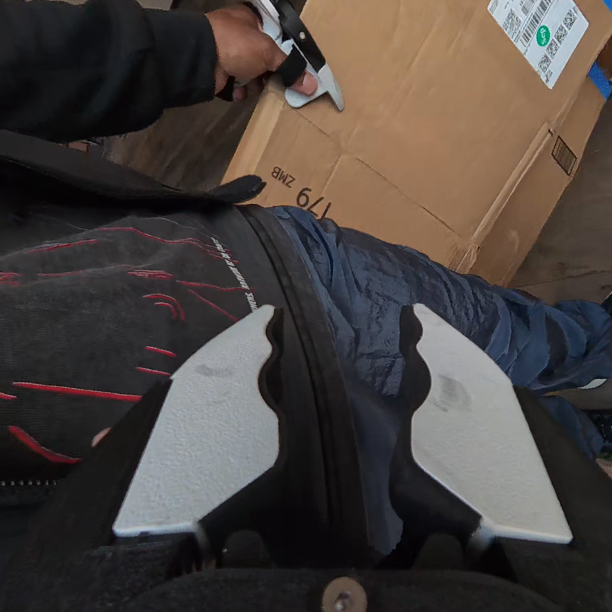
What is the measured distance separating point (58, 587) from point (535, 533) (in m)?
0.072

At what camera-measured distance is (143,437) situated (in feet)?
0.258

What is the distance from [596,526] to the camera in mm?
55

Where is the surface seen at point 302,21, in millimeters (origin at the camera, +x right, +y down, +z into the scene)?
(1, -316, 458)

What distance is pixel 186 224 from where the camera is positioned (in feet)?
0.897

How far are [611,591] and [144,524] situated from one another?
71 mm

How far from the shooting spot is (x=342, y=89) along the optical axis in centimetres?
49.1

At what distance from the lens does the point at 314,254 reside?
346 mm

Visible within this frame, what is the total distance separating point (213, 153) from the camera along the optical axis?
3.255 meters

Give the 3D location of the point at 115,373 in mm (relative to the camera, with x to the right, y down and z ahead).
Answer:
(-79, 29, 169)

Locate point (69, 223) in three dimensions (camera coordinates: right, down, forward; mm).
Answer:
(-134, -46, 241)

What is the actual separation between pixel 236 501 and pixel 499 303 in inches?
18.80

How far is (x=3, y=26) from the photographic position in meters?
0.343

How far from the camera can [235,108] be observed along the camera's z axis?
2.929m

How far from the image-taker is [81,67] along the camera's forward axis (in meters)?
0.371
